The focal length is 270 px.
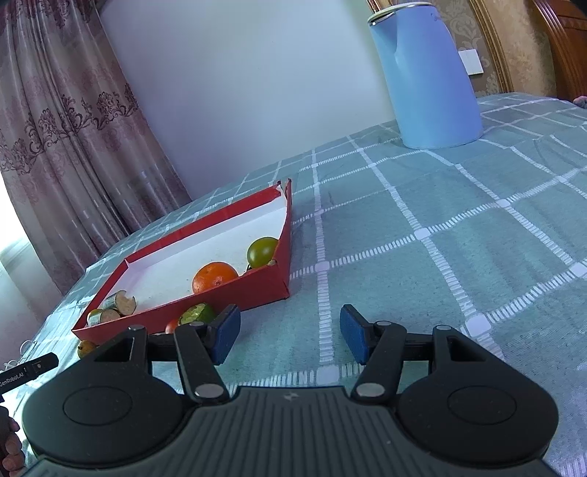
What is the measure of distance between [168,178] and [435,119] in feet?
4.54

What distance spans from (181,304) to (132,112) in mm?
1449

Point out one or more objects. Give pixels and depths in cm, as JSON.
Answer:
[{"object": "blue kettle", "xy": [425, 76], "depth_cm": 30.0}, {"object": "box", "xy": [234, 293], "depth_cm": 21.4}]

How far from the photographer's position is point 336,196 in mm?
344

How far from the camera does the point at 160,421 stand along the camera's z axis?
43 millimetres

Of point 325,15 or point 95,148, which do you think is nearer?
point 325,15

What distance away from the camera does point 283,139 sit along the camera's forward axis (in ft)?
3.70

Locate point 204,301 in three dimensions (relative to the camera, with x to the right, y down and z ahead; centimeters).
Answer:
(-7.1, 4.7, 21.6)

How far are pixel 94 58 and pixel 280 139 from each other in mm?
1163

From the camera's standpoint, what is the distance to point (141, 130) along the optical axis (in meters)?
1.24

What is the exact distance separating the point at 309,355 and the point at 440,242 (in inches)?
5.12

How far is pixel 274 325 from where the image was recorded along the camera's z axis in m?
0.20

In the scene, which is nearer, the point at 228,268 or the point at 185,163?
the point at 228,268

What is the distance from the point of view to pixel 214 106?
111.4 centimetres

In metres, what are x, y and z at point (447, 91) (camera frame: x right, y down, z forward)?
(0.224, -0.218, 0.299)

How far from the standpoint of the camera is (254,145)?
1183mm

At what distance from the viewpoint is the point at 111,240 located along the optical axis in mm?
980

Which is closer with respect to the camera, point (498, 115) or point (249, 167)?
point (498, 115)
